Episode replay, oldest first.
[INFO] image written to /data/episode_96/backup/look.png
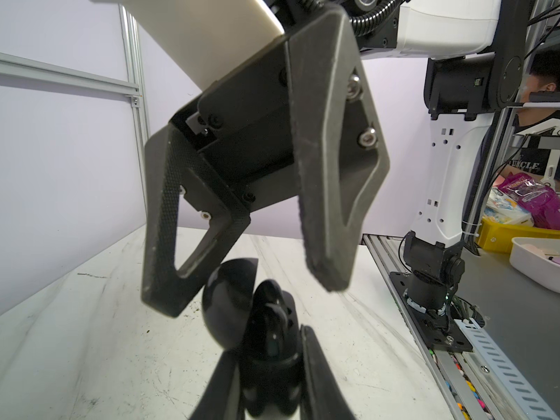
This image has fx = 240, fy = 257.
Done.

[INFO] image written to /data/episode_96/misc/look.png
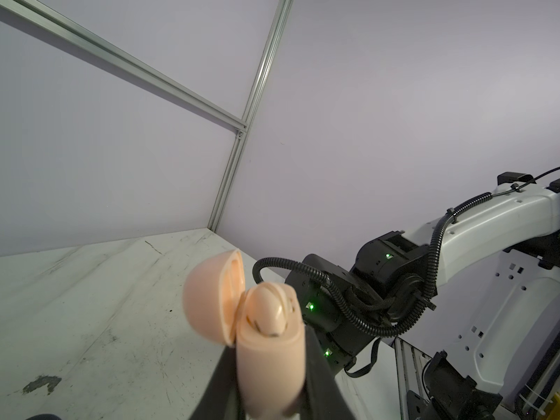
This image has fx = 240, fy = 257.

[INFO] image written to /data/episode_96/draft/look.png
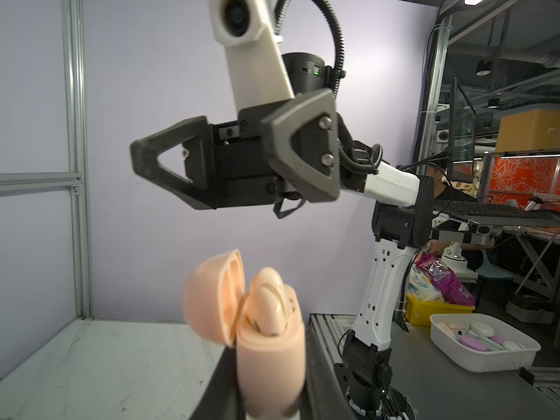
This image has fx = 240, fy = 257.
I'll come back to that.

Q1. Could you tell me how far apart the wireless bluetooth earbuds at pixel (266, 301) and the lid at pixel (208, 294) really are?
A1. Somewhere around 0.7 inches.

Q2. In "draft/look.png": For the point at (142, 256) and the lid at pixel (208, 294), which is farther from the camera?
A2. The point at (142, 256) sits farther back.

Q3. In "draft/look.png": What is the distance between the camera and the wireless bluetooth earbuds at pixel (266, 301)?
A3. About 2.9 inches.

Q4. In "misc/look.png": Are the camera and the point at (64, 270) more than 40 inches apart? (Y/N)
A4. N.

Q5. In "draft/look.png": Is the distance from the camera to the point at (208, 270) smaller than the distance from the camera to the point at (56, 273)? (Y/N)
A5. Y.

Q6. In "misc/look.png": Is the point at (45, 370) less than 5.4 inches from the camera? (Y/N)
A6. N.

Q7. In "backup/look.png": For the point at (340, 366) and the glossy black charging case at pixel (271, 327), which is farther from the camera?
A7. The farther one is the point at (340, 366).

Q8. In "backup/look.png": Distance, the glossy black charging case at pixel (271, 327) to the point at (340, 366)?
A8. The distance is about 13.5 inches.

